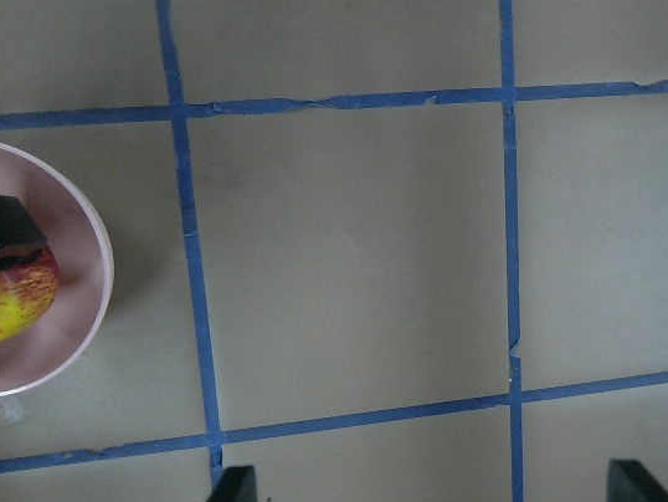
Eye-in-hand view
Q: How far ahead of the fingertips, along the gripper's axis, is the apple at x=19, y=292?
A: About 17 cm.
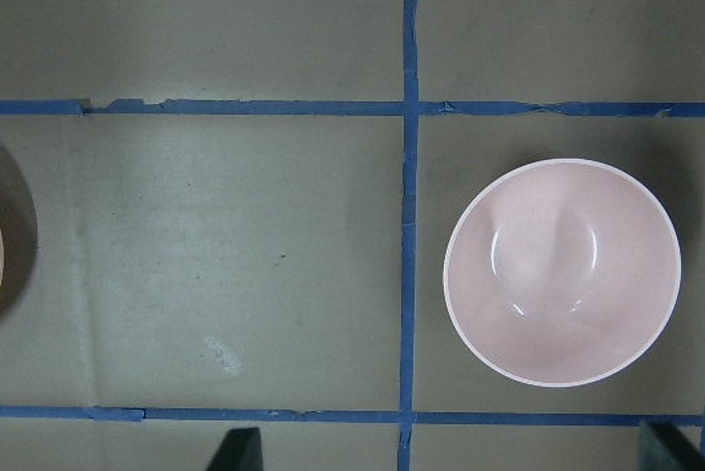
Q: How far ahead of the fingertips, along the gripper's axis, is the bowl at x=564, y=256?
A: About 29 cm.
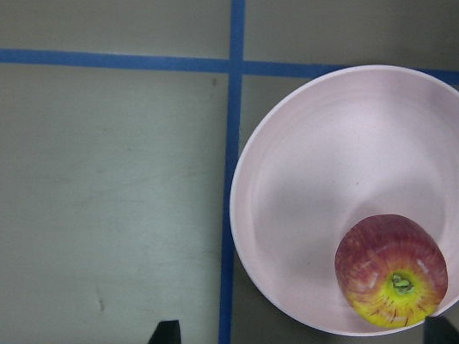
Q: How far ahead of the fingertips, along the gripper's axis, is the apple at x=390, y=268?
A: About 9 cm.
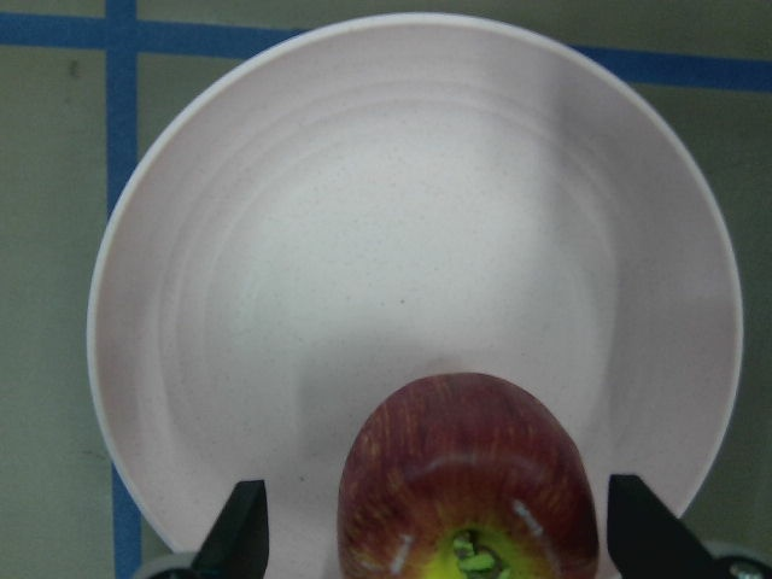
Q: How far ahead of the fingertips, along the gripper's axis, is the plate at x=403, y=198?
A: About 3 cm.
